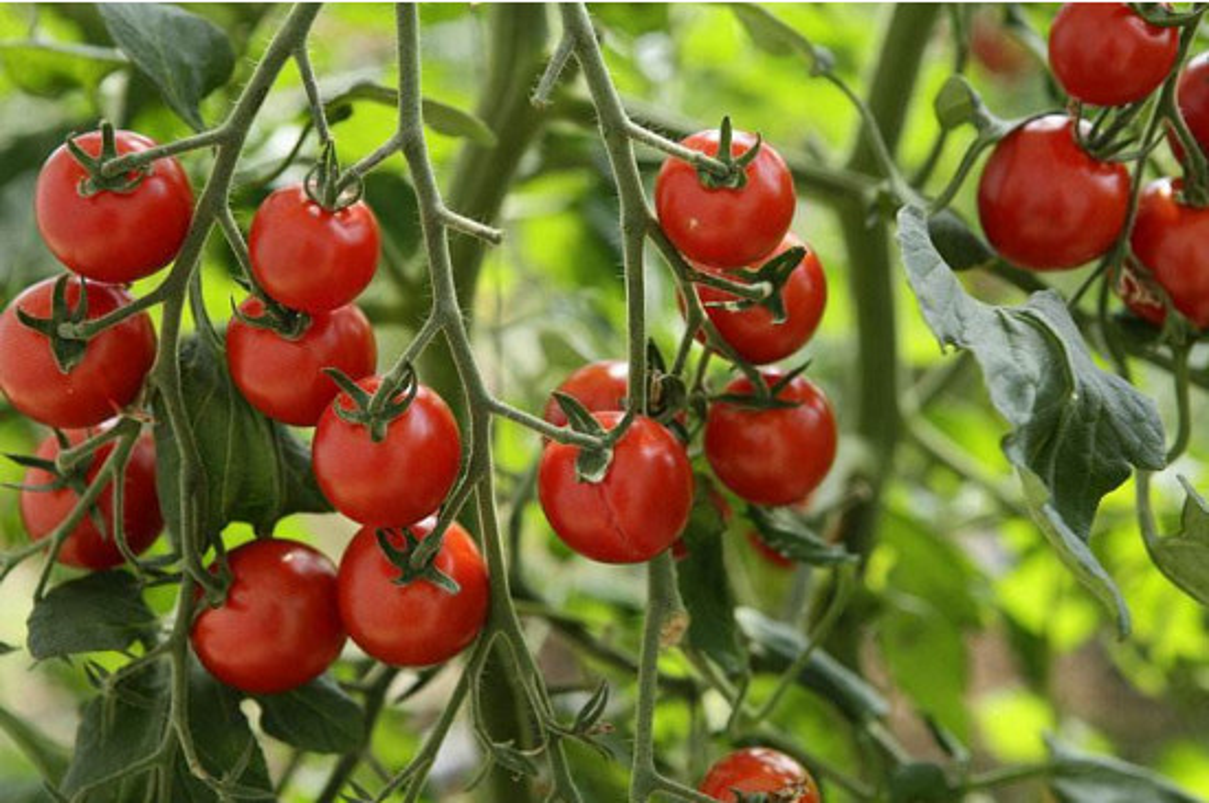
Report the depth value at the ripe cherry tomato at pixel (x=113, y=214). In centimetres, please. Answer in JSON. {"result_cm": 43.9}
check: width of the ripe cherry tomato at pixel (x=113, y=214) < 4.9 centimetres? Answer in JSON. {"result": true}
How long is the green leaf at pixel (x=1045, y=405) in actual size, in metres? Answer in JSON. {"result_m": 0.084}
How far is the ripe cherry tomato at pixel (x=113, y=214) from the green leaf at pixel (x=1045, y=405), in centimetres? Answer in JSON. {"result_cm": 16.9}
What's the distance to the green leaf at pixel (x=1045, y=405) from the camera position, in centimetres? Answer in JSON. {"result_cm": 43.1}
